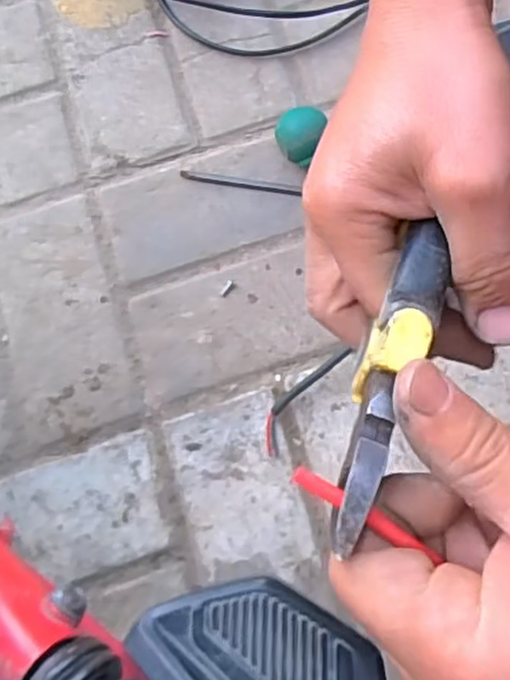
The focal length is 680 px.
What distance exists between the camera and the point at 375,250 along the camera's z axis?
21.9 centimetres

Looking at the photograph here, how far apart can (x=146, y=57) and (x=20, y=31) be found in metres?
0.119

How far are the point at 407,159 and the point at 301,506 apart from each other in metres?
0.390

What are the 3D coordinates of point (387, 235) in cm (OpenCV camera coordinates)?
(4.4, -3.5, 21.8)

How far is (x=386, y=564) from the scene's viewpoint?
0.635ft

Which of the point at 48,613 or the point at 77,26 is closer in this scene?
the point at 48,613

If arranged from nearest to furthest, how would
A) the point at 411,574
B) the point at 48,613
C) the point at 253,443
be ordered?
the point at 411,574, the point at 48,613, the point at 253,443

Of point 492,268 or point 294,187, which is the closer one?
point 492,268

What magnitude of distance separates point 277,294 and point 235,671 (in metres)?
0.264

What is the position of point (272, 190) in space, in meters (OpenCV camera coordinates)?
(0.015, -0.128, 0.559)

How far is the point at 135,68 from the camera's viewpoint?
572mm

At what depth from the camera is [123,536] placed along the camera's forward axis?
561mm

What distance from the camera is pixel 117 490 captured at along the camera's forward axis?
22.17 inches

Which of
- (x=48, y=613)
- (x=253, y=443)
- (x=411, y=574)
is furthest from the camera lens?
(x=253, y=443)

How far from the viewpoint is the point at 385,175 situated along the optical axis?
0.204 meters

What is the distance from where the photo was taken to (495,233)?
200 millimetres

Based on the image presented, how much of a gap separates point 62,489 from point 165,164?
265mm

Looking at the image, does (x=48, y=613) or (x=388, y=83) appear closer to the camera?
(x=388, y=83)

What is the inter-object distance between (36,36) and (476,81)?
51.0cm

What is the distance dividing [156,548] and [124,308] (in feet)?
0.584

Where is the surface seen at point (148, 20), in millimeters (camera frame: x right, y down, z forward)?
(-98, -288, 571)

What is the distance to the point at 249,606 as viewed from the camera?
38.8 cm

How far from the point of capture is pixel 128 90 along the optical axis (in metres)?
0.571
